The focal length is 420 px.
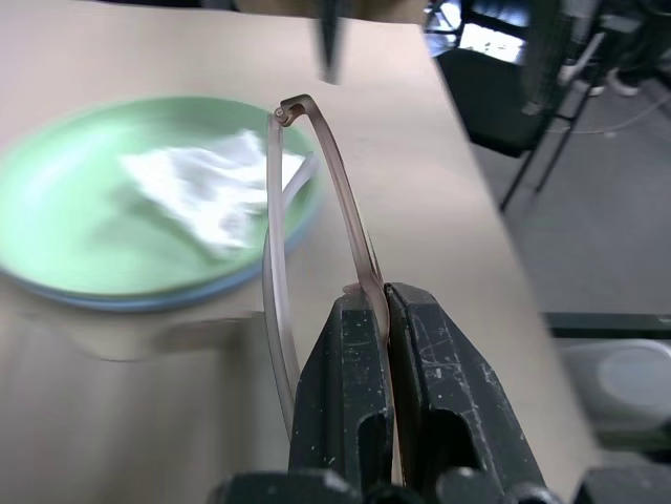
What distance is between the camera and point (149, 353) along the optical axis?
0.19 meters

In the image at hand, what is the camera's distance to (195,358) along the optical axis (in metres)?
0.19

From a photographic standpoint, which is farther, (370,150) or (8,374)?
(370,150)

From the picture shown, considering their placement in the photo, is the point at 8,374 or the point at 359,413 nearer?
the point at 359,413

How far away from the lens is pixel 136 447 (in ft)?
0.54

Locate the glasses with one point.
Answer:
[348,200]

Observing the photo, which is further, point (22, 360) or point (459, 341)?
point (22, 360)

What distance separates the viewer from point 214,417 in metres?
0.17

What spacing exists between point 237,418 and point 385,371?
0.13 meters

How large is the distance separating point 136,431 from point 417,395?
0.15 m

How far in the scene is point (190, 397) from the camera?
0.18 metres

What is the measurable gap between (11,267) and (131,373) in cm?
8.5

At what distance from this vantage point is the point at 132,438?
0.546ft

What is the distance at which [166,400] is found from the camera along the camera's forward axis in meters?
0.18

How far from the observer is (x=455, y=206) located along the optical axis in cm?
28.1

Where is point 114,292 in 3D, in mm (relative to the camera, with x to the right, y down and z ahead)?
(-113, 19, 210)

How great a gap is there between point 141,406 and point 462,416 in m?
0.16

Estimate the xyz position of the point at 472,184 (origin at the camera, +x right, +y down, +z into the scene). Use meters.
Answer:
(0.098, -0.051, 0.298)
